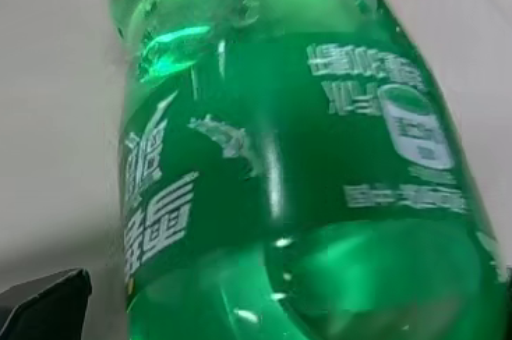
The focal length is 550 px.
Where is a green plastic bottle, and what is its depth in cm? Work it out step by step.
Position in the image: (286, 153)
Opposite edges: (124, 252), (492, 232)
Apparent size = sqrt((492 - 124)^2 + (252 - 232)^2) = 369 px
Actual size ≈ 5.0 cm
Distance from the camera = focal length * actual size / apparent size = 550 * 5.0 / 369 = 7.5 cm
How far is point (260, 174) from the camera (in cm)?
7.0
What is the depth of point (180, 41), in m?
0.088
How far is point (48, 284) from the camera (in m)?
0.085
